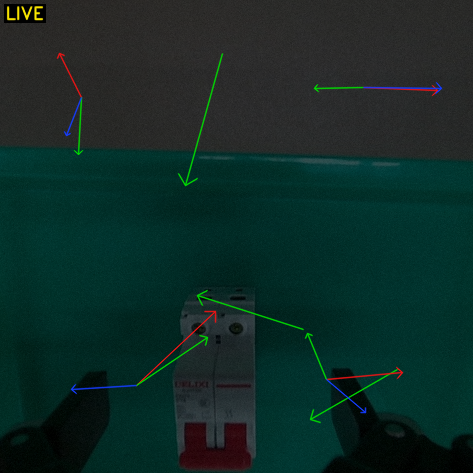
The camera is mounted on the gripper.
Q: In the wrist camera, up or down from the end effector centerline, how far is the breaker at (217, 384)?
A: Looks like 0.3 cm down.
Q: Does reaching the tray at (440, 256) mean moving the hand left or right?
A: My answer: right.
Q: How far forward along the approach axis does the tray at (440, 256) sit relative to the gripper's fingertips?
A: 5.4 cm along the approach axis.
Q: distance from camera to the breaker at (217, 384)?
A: Its depth is about 16.2 cm.
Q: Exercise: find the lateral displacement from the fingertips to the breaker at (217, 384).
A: Around 0.1 cm left.
